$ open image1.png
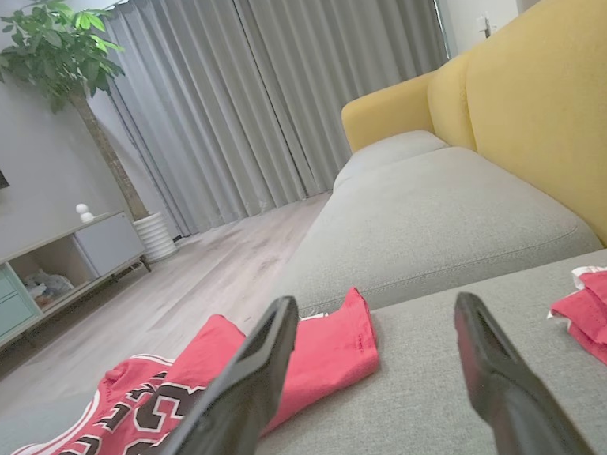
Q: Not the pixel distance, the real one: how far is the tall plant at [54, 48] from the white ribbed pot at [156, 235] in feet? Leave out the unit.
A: 4.6
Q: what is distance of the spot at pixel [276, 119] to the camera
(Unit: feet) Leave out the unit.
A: 12.1
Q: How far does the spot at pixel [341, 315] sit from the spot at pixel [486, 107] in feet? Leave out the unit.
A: 3.4
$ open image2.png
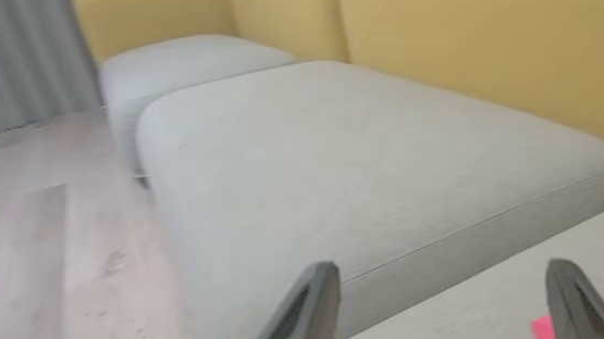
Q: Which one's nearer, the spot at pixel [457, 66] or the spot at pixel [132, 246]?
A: spot at pixel [457, 66]
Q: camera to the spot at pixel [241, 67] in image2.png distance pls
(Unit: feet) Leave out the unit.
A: 5.6
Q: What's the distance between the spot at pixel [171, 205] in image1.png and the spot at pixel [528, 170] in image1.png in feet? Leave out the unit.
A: 12.2
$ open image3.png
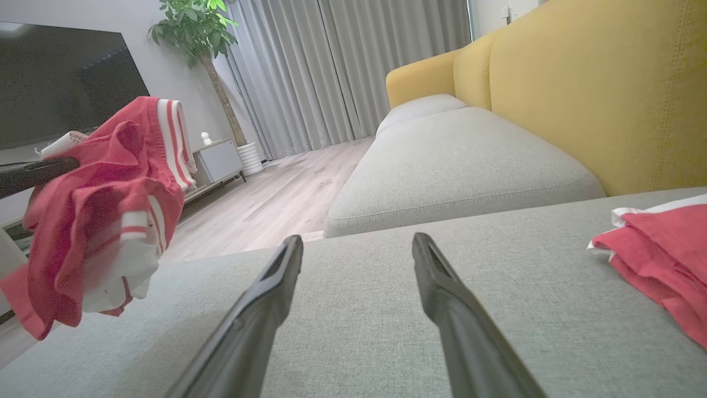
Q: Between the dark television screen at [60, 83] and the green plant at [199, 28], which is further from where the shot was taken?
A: green plant
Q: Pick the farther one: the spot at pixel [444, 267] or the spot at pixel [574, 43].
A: spot at pixel [574, 43]
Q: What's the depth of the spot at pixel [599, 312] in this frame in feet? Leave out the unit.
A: 0.6
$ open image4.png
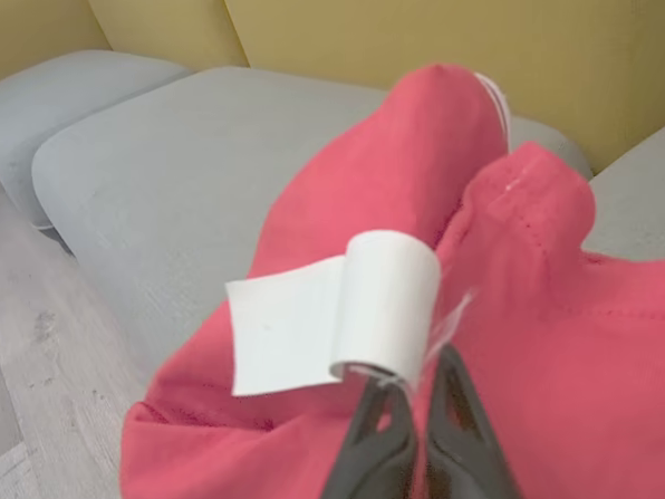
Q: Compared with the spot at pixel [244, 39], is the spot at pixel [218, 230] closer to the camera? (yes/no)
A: Yes
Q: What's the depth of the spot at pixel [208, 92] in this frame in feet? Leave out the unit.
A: 4.0
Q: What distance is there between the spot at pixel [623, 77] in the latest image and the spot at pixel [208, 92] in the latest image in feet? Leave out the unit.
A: 2.7
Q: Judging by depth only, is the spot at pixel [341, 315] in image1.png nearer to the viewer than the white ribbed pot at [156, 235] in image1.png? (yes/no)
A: Yes
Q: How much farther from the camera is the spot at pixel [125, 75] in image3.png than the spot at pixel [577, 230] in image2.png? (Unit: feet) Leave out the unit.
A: 5.7
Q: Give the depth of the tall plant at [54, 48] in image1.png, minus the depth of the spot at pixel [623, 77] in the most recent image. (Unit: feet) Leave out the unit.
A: 7.7
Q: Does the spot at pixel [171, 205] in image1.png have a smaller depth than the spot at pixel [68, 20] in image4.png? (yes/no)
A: No
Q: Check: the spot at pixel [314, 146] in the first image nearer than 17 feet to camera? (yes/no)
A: Yes
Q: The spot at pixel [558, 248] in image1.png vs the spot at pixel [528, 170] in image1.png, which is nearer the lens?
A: spot at pixel [558, 248] in image1.png
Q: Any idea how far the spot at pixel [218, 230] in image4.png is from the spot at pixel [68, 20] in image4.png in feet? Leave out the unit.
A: 6.9
